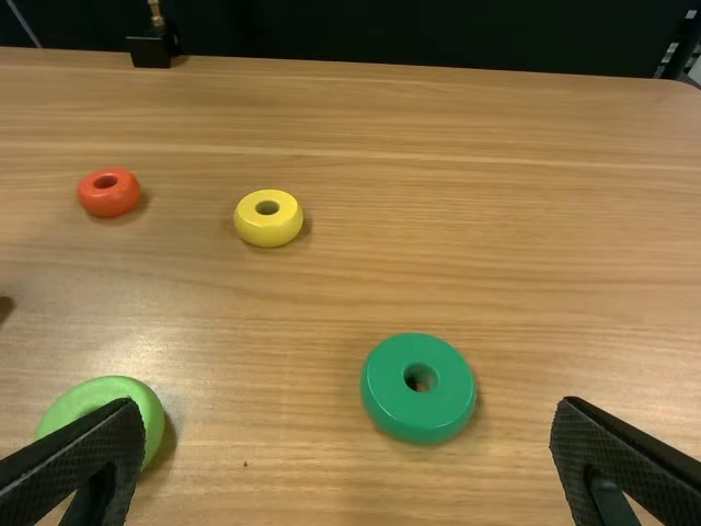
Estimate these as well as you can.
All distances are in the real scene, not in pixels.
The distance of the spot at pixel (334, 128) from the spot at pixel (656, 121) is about 36cm.
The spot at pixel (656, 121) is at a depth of 47cm.
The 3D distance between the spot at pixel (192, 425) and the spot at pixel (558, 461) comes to 17cm.
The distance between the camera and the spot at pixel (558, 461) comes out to 9cm.
